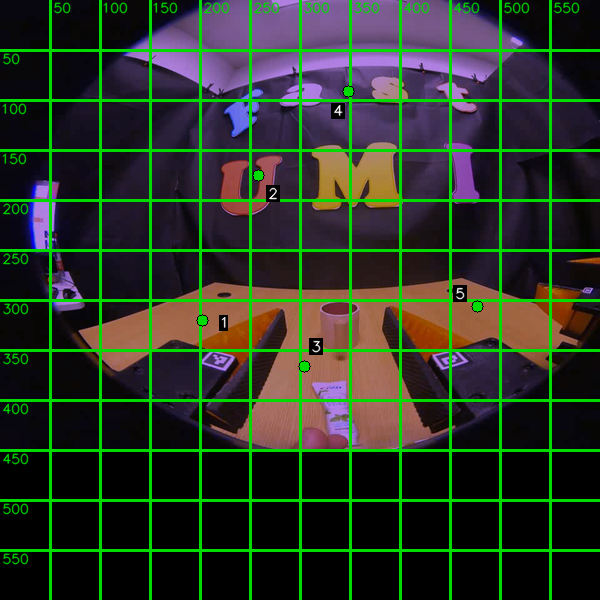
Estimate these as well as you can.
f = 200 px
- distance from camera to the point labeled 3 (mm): 258
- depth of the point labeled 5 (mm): 337
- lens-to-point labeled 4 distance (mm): 769
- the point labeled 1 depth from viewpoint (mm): 412
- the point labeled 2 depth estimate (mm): 798
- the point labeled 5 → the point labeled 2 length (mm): 934
